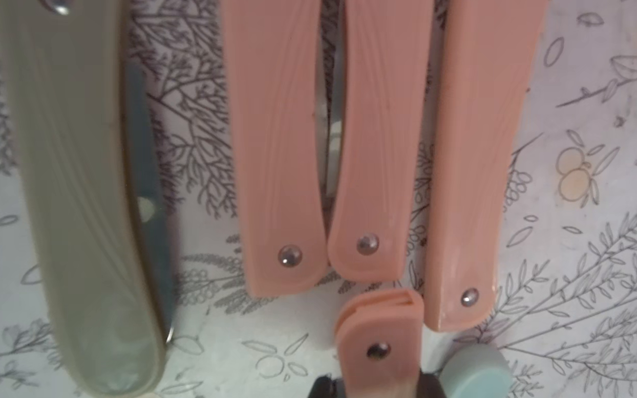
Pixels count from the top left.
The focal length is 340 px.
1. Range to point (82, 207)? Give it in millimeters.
~86 mm
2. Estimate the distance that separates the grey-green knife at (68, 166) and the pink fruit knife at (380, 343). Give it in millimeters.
~79 mm
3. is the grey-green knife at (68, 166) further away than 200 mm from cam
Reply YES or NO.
NO
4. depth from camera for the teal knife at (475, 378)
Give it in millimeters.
~102 mm
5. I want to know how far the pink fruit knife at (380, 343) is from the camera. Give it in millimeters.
~83 mm
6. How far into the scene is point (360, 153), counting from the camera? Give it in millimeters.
~82 mm
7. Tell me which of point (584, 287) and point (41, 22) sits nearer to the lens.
point (41, 22)
